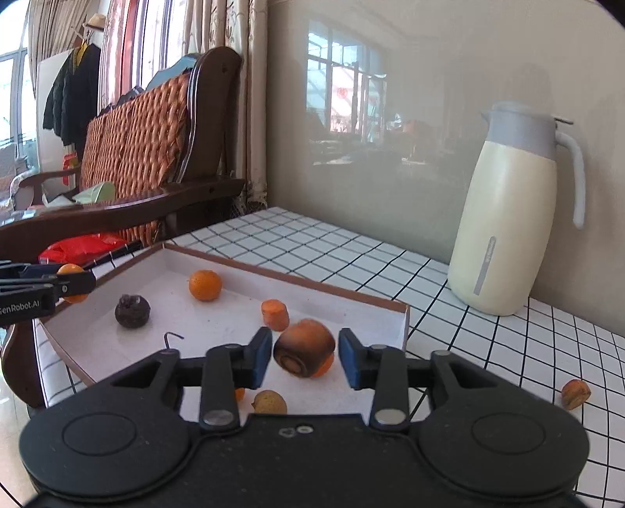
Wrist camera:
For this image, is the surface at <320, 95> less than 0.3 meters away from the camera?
Nope

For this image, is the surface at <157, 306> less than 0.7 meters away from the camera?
Yep

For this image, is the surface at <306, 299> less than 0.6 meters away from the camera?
Yep

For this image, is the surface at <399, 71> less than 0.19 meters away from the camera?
Nope

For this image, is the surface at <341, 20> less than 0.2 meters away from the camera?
Nope

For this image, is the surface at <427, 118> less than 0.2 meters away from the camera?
Nope

